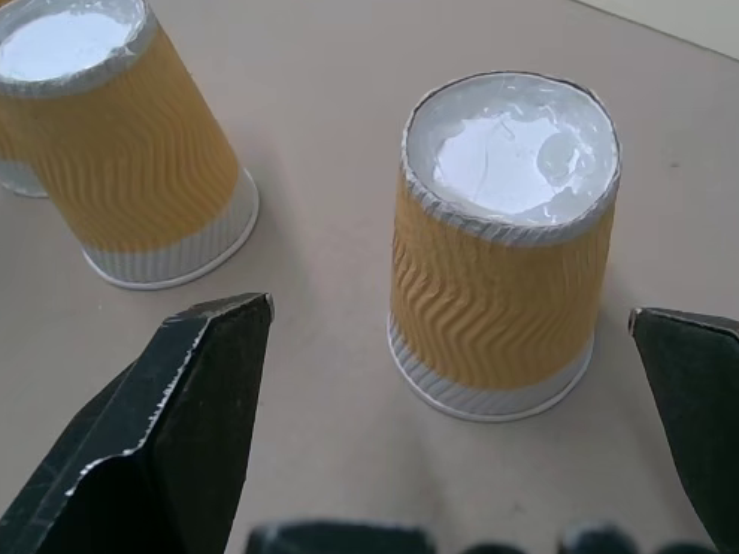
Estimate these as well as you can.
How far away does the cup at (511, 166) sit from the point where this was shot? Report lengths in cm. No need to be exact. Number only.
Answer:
13
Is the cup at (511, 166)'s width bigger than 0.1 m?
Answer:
No.
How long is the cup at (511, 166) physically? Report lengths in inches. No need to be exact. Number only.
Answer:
4
